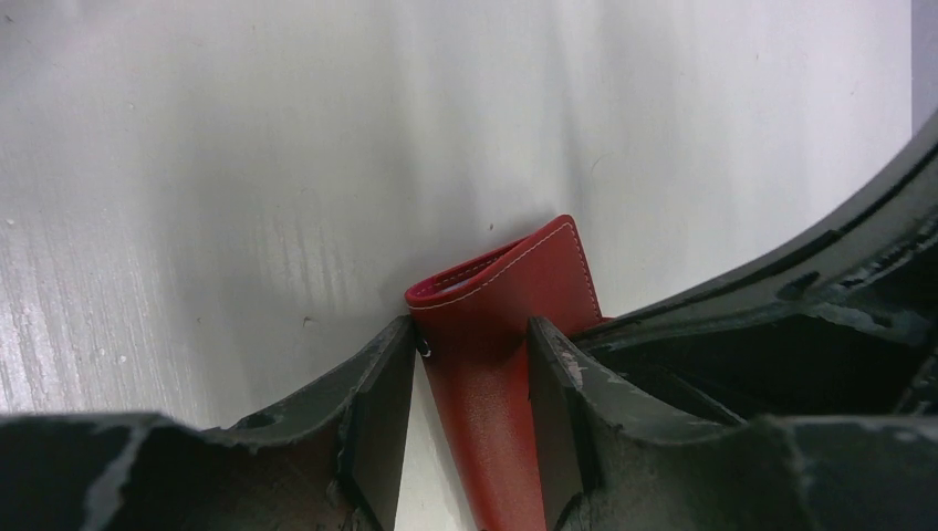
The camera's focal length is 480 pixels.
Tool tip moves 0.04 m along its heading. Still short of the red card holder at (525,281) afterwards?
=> no
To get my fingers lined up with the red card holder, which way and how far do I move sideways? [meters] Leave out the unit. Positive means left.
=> -0.018
